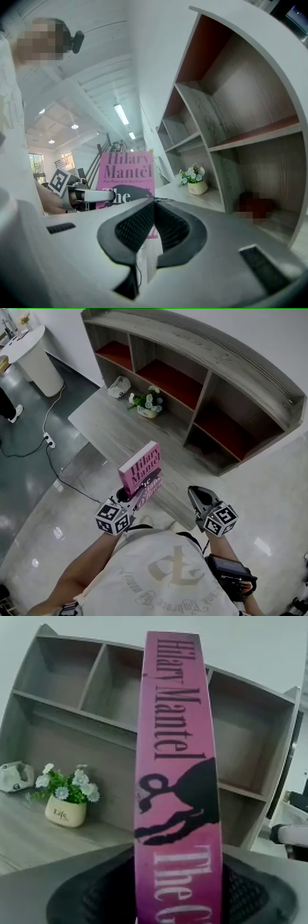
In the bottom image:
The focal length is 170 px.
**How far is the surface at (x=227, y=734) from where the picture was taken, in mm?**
About 513 mm from the camera.

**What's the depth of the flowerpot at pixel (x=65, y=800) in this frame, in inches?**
About 19.9 in from the camera.

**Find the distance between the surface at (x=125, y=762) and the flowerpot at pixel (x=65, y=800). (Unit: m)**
0.226 m

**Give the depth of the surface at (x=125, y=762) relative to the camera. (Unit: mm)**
Depth: 579 mm.

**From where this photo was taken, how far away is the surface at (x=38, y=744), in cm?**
The surface at (x=38, y=744) sits about 63.2 cm away.

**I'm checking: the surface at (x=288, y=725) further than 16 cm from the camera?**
yes

